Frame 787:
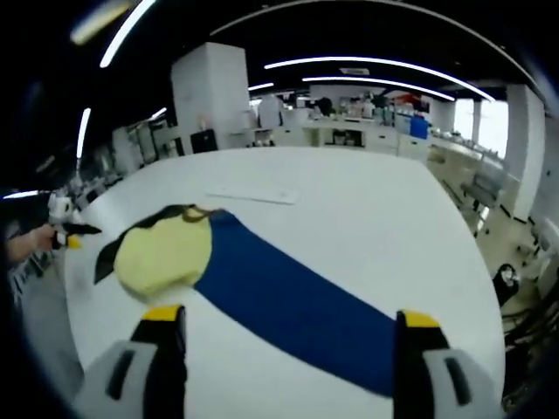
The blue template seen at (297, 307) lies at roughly 22 cm from the camera.
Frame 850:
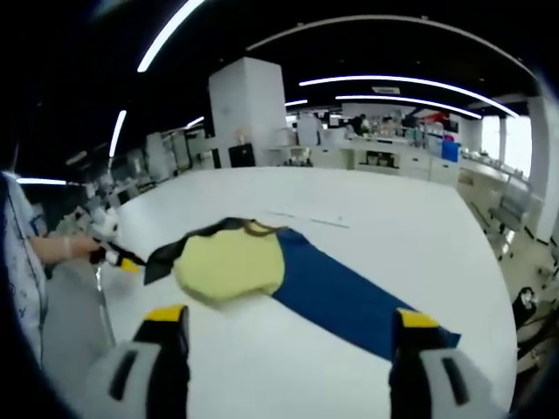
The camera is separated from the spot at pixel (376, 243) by 40 cm.
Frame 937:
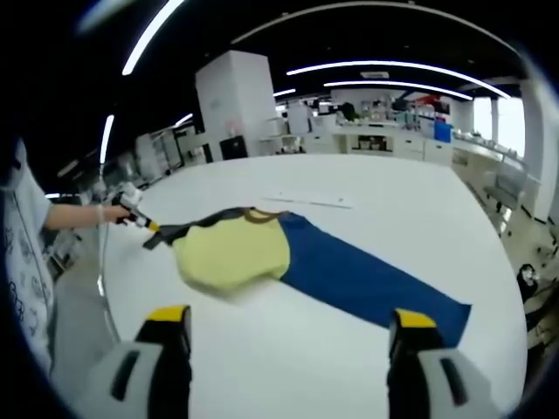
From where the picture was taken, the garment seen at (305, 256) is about 34 cm away.
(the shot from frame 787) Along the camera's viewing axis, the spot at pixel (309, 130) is 230 cm out.
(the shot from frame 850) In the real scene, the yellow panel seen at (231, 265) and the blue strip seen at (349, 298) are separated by 23 cm, point to point.
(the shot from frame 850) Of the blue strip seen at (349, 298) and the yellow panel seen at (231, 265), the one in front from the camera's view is the blue strip.
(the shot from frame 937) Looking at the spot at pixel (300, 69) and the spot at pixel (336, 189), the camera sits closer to the spot at pixel (336, 189).
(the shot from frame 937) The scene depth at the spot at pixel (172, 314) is 8 cm.
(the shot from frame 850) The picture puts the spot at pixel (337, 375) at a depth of 16 cm.
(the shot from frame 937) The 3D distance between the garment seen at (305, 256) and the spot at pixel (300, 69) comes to 530 cm.
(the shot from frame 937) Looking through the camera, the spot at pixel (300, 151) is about 277 cm away.
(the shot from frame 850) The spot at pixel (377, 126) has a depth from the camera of 469 cm.
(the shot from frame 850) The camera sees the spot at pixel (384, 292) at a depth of 28 cm.
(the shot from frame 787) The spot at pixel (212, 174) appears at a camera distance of 71 cm.
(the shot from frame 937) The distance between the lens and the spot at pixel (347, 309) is 23 cm.
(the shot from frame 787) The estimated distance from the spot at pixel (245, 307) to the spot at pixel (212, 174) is 64 cm.
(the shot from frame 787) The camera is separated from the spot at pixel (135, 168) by 401 cm.
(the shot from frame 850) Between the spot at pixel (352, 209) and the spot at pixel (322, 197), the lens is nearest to the spot at pixel (352, 209).
